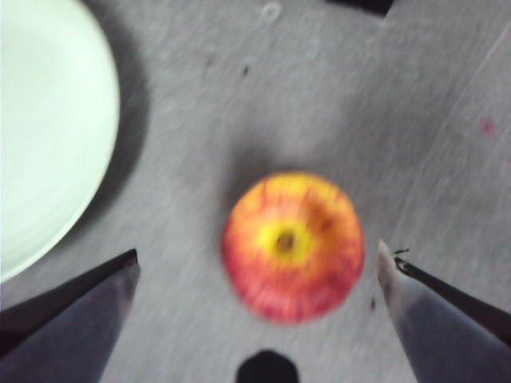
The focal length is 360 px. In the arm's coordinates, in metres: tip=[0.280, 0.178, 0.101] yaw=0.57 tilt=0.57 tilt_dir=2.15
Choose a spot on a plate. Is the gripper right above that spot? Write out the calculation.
Plate: at (59, 75)
Where the gripper would land: (261, 260)
Gap right in the image ≈ -0.132 m
Gap up in the image ≈ 0.116 m
Image right, in the arm's axes = (cos(yaw), sin(yaw)) = (cos(0.57), sin(0.57)) = (0.842, 0.540)
Image up, in the arm's axes = (-sin(yaw), cos(yaw)) = (-0.540, 0.842)
Move = gap right · image right + gap up · image up = -0.132 · (0.842, 0.540) + 0.116 · (-0.540, 0.842) = (-0.174, 0.026) m
Goal = tip + move = (0.280, 0.178) + (-0.174, 0.026) = (0.106, 0.204) m
Length of the move = √((-0.174)² + 0.026²) = 0.176 m
Lined up (within 0.02 m)? 0.176 ≥ 0.02, so no
